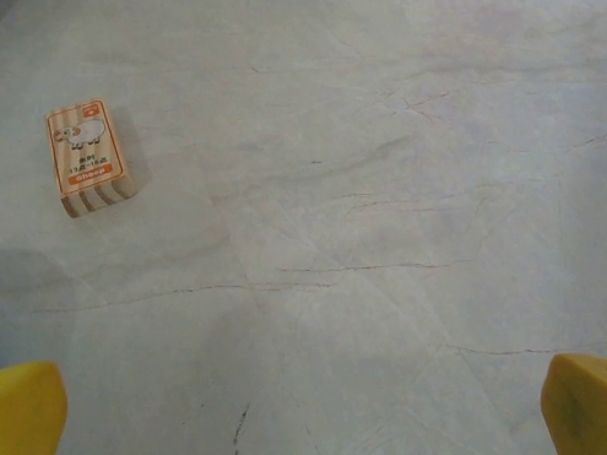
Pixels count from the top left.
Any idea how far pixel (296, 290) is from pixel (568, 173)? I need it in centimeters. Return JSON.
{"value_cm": 13.3}
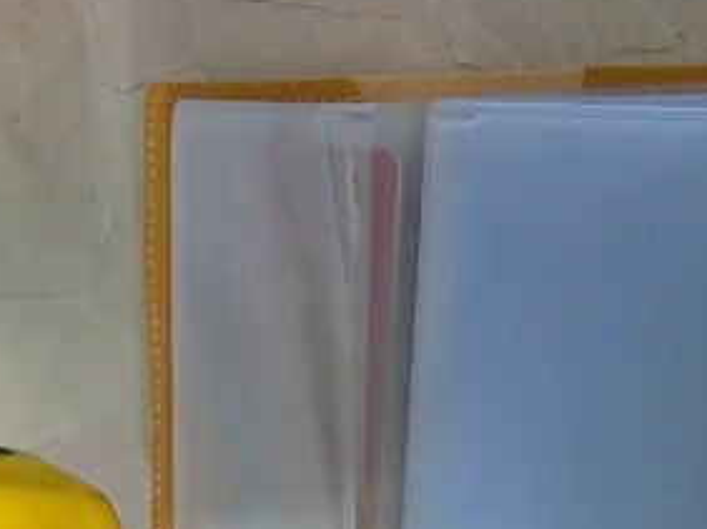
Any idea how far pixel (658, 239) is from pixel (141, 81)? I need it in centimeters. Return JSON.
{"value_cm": 13.6}
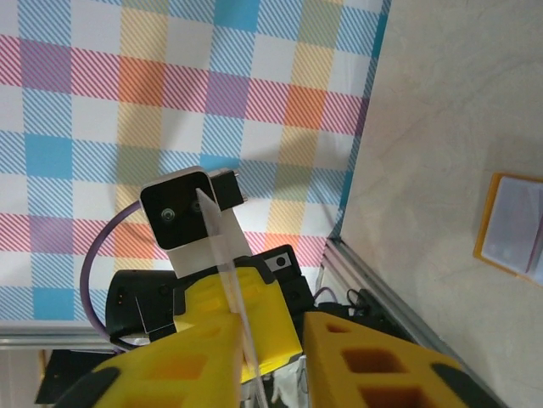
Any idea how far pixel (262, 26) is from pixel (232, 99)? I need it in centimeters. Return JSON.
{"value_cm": 16.0}
